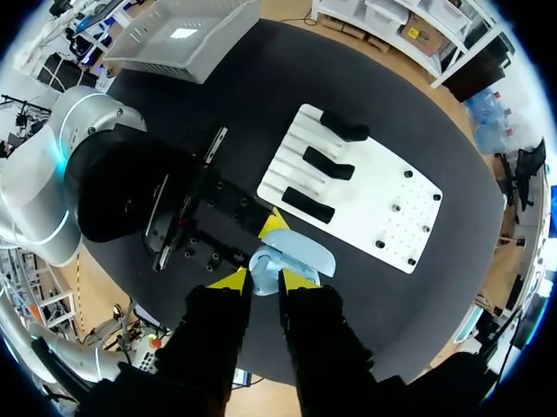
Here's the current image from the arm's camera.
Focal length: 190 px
Operator: Estimate the depth separation of the spot at pixel (284, 95) relative to the spot at pixel (150, 236). Use metres. Number only.
Robot: 0.139
Operator: how far away is the spot at pixel (370, 277) from the camera in this shot
Use metres. Number only.
Robot: 0.268
Operator: What's the depth of the spot at pixel (363, 212) in this frame? Use metres. Number only.
Robot: 0.259
Operator: What's the distance from my viewpoint to the spot at pixel (395, 225)? Use metres. Number only.
Robot: 0.258
Operator: what depth is the spot at pixel (316, 172) at
Use metres. Number only.
Robot: 0.258
Operator: From this vantage point, how far off is the spot at pixel (294, 163)? Use metres. Number only.
Robot: 0.259
Operator: How far off is the spot at pixel (294, 163) from the spot at pixel (395, 225)? Use metres. Number only.
Robot: 0.184
